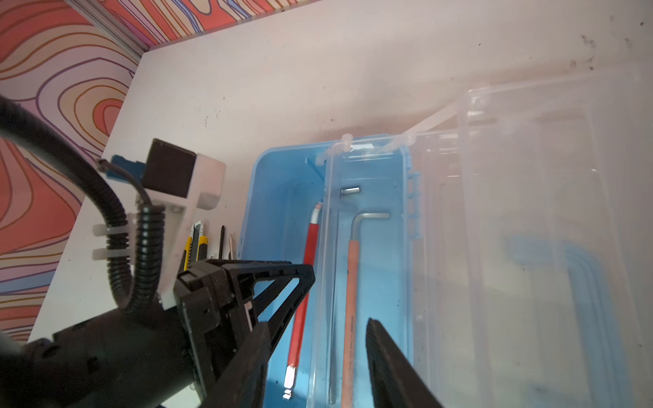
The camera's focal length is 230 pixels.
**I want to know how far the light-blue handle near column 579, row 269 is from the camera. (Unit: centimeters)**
Approximately 18.2 cm

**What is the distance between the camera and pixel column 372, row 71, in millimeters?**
Approximately 309 mm

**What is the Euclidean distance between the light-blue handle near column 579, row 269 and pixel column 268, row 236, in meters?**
Approximately 0.274 m

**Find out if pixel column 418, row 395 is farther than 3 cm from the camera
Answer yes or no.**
Yes

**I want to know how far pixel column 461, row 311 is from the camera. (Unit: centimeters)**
Approximately 20.2 cm

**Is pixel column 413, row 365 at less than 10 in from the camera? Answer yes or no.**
Yes

